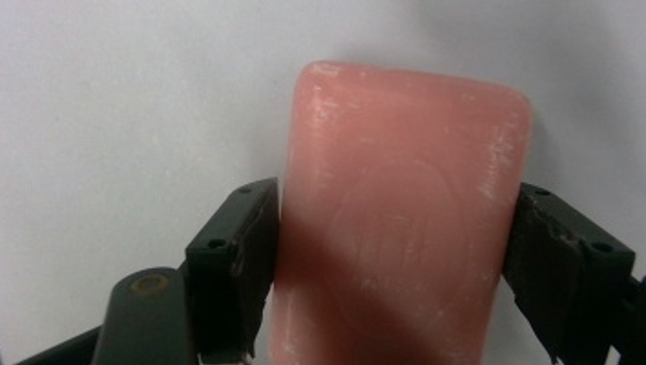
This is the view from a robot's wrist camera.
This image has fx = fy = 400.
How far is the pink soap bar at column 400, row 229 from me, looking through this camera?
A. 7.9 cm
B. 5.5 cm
A
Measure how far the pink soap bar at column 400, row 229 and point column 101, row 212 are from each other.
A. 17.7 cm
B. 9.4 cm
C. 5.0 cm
B
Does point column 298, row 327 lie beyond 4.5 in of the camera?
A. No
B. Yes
A
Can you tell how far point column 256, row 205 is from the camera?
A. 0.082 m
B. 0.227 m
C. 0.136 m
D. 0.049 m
A
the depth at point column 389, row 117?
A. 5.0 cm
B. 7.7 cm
B
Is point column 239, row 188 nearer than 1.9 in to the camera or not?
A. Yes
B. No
B
